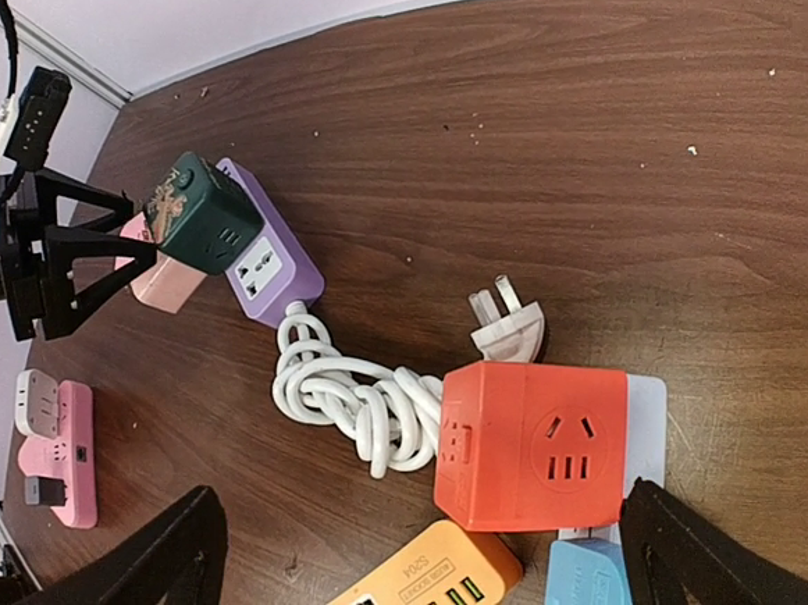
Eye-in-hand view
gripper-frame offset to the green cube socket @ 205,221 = Left by 14 cm, then up by 0 cm, then forward by 20 cm.
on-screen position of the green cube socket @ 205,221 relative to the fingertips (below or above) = Above.
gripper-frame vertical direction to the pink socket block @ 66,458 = Down.
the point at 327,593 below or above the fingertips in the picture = Below.
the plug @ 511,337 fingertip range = 12 cm.
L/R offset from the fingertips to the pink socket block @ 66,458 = Left by 35 cm.
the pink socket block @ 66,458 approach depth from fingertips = 18 cm.
